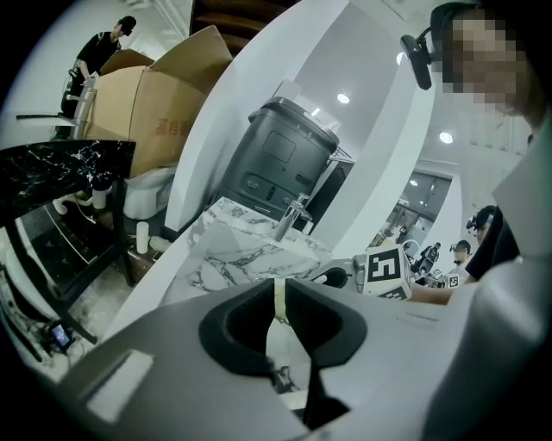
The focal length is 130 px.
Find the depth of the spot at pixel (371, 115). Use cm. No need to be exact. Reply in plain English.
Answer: Along the camera's viewing axis, the spot at pixel (371, 115) is 263 centimeters out.
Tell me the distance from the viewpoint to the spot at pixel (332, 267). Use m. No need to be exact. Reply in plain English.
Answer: The depth of the spot at pixel (332, 267) is 0.25 meters.
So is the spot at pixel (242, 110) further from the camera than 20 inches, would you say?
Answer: Yep.
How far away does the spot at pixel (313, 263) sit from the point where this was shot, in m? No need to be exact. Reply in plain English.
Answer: From where the picture was taken, the spot at pixel (313, 263) is about 0.46 meters away.
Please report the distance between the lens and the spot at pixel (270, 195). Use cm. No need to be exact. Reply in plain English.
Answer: The range from the camera to the spot at pixel (270, 195) is 73 centimeters.
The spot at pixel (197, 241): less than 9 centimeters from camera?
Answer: Nope.
